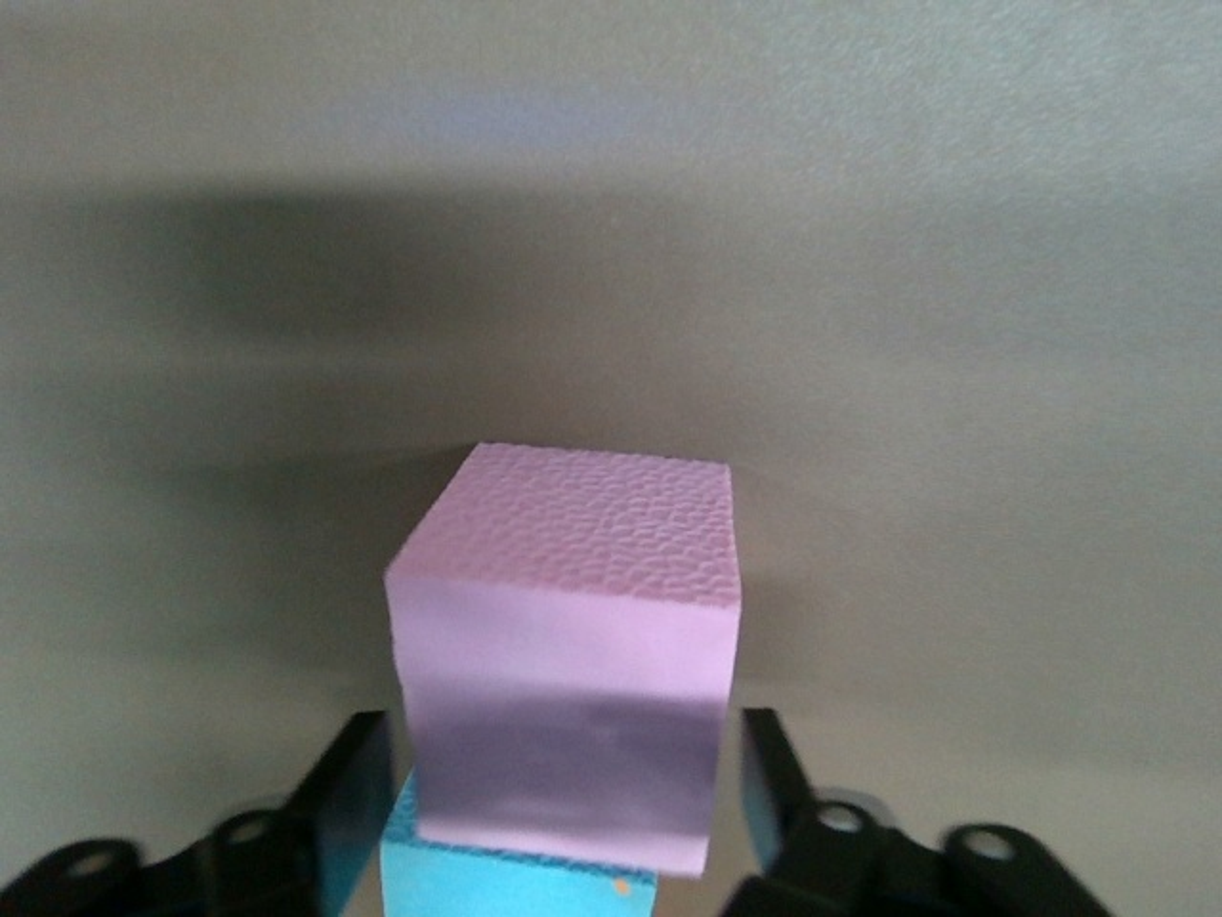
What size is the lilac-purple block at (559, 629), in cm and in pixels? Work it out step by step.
Physical size ≈ 8.2 cm
Endpoints: (533, 853), (580, 451)
Apparent size = √((580 - 533)² + (853 - 451)²) = 405 px
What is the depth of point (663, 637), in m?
0.117
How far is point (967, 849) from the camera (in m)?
0.100
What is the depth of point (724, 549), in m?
0.132
